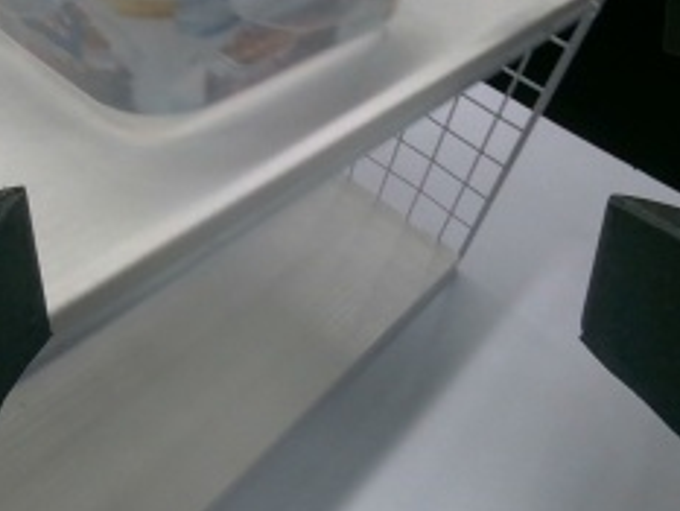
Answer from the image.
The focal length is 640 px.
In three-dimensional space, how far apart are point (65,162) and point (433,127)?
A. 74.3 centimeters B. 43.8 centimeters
B
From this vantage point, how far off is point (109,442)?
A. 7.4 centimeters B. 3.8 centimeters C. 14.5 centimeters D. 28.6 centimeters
D
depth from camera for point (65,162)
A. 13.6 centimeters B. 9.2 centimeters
A
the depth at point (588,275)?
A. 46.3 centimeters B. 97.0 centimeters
A
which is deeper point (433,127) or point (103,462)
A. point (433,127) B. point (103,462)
A
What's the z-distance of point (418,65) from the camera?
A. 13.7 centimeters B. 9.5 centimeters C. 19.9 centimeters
C
